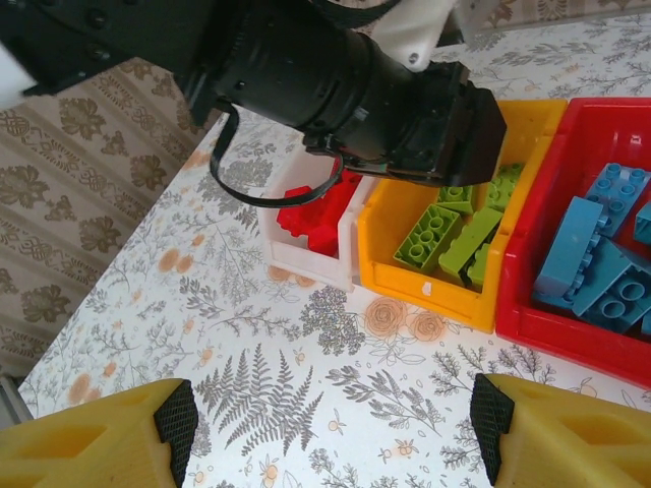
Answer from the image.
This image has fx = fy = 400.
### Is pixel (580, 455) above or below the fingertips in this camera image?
In the camera image, pixel (580, 455) is below the fingertips.

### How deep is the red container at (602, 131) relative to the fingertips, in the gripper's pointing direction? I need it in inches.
Still 9.0 inches.

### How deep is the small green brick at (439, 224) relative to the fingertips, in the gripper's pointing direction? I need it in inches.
Still 10.5 inches.

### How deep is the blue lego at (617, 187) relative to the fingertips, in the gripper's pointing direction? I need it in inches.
Still 8.6 inches.

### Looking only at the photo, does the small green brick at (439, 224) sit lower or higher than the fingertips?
In the photo, the small green brick at (439, 224) appears higher than the fingertips.

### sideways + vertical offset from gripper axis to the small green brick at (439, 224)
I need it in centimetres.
Move 10.3 centimetres to the right and 6.6 centimetres down.

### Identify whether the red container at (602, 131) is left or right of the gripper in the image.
Right, as far as I can tell.

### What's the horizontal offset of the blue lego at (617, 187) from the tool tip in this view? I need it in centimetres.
Something like 22.1 centimetres to the right.

